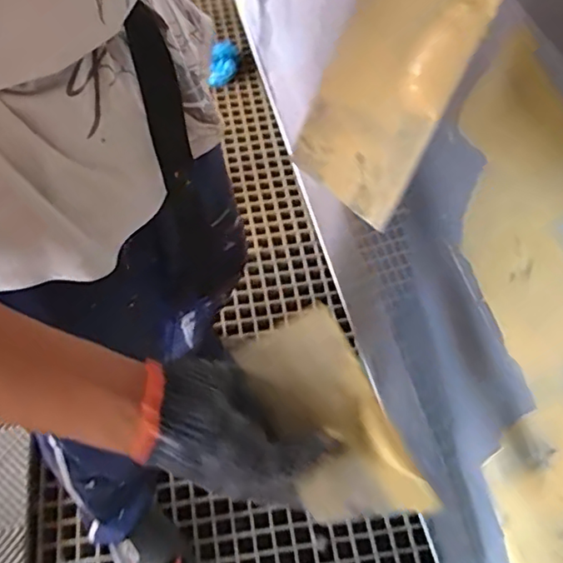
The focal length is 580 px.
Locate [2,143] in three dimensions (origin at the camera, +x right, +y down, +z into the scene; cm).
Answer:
(-19.2, -9.5, 38.0)

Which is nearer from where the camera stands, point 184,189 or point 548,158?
point 548,158

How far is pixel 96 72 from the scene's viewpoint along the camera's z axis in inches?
16.02

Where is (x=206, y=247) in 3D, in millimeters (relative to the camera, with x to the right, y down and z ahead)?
(-95, -44, 720)

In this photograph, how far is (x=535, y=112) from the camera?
0.34 m

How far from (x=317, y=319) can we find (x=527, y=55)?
0.21m

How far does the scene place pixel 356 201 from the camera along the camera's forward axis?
26.7 cm

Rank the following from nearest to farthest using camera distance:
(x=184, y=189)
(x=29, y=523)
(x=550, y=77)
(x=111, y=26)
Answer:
(x=550, y=77) → (x=111, y=26) → (x=184, y=189) → (x=29, y=523)

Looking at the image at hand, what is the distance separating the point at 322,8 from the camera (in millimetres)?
704

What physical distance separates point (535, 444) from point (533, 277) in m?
0.12

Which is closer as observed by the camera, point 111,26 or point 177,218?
point 111,26

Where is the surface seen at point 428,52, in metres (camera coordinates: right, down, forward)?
(0.058, -0.091, 0.225)

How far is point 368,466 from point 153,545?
0.81 metres

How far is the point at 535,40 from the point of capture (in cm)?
32.5

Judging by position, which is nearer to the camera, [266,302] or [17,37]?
[17,37]

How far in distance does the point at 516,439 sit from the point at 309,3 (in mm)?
591

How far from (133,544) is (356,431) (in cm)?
81.6

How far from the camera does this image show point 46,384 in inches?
13.76

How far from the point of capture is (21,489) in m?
1.12

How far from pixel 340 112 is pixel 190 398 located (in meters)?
0.19

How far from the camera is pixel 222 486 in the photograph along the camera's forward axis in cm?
35.8

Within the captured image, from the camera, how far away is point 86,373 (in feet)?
1.17

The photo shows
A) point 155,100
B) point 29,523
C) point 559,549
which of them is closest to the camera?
point 559,549
